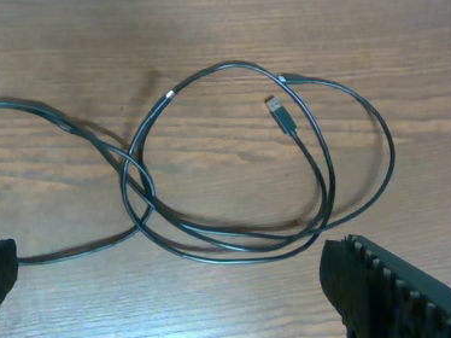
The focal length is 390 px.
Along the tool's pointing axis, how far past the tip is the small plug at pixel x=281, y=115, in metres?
That'd be 0.305 m.
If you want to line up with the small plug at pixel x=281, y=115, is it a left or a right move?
Going by the photo, right.
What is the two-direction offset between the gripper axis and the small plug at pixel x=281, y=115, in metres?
You'd move 0.117 m to the right and 0.105 m down.
